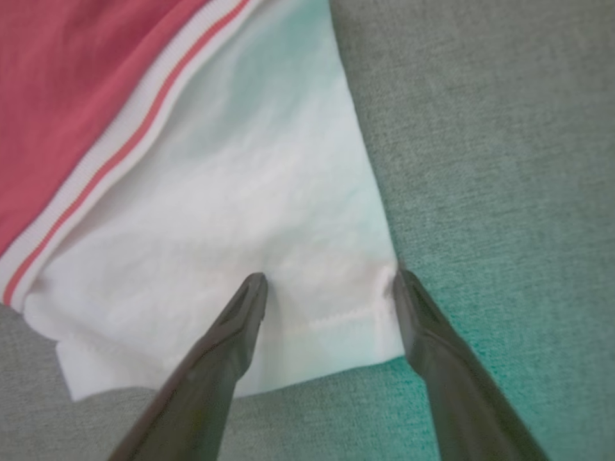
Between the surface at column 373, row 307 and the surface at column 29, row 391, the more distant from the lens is the surface at column 29, row 391.
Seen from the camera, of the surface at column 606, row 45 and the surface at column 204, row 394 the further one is the surface at column 606, row 45.
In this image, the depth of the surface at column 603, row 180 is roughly 4 inches.
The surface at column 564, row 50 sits 4 inches from the camera.
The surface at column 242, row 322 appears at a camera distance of 3 inches.
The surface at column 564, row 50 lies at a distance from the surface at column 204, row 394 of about 6 inches.
